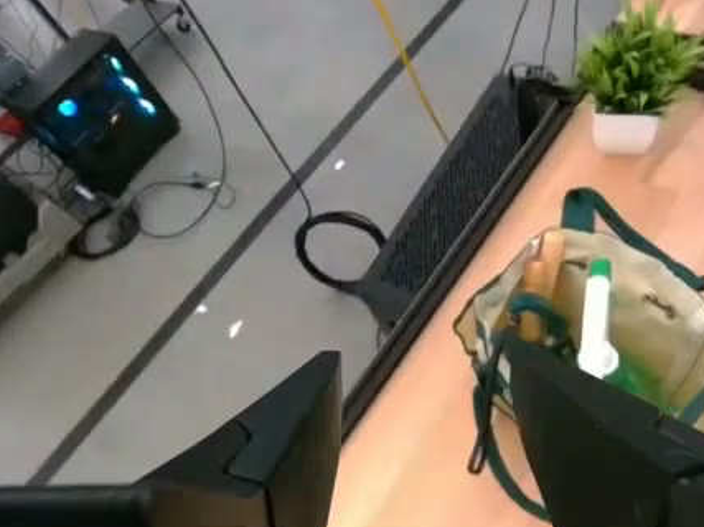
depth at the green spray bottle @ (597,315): 0.35 metres.
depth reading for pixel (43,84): 2.09 metres.
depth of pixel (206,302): 1.85 metres.
